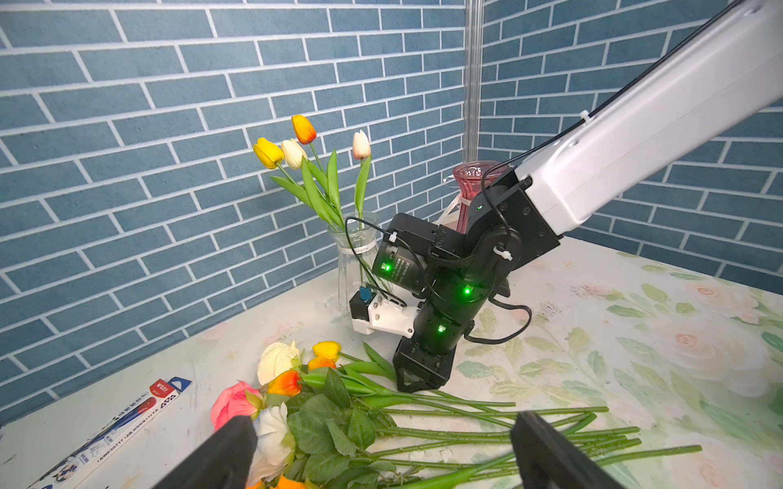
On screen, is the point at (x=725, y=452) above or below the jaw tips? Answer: below
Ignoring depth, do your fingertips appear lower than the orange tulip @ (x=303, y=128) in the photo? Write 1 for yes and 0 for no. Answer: 1
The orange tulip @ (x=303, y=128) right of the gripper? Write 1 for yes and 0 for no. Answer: 0
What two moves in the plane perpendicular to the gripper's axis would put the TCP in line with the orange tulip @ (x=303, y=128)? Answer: left: 12.7 cm, up: 6.9 cm
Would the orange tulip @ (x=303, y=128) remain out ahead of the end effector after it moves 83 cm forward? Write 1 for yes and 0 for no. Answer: 0
